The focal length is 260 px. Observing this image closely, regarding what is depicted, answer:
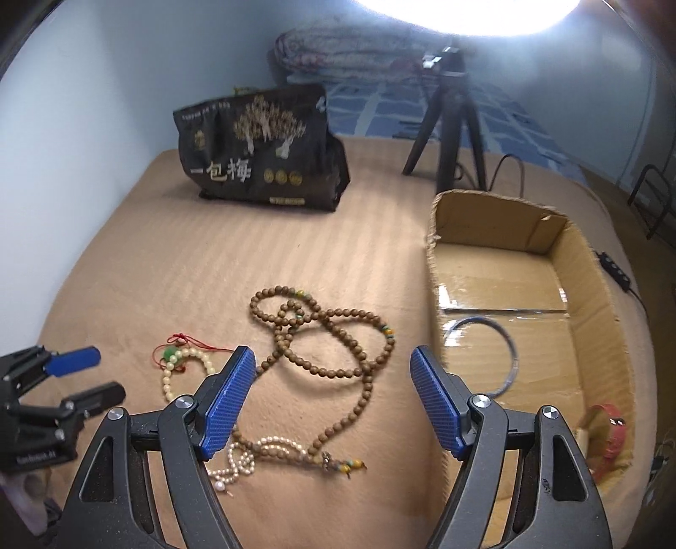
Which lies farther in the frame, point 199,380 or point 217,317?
point 217,317

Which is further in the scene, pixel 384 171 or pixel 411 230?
pixel 384 171

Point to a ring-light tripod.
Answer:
(452, 110)

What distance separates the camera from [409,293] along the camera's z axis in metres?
0.224

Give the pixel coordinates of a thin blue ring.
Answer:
(507, 338)

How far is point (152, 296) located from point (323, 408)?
0.761 feet

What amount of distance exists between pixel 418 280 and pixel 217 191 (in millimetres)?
290

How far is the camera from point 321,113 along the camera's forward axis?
215 mm

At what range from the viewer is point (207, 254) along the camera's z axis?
0.281 meters

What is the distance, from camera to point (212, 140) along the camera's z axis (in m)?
0.274

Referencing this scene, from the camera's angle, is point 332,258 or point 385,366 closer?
point 385,366

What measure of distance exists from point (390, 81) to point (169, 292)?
974mm

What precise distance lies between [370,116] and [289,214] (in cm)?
38.6

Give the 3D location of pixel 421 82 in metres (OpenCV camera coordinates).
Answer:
(0.325, -0.729, 0.706)

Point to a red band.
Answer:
(615, 427)

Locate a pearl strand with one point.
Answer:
(249, 458)

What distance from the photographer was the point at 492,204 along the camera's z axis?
20.4 cm

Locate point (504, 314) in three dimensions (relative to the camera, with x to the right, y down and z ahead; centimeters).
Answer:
(15.1, 2.9, 19.3)

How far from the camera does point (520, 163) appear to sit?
34.7 centimetres

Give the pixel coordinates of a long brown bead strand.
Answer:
(330, 342)

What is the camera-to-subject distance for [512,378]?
0.527 feet

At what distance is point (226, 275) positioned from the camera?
258mm

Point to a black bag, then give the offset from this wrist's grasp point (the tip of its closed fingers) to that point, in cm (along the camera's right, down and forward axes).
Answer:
(262,148), offset (-8.1, -18.8, 13.4)
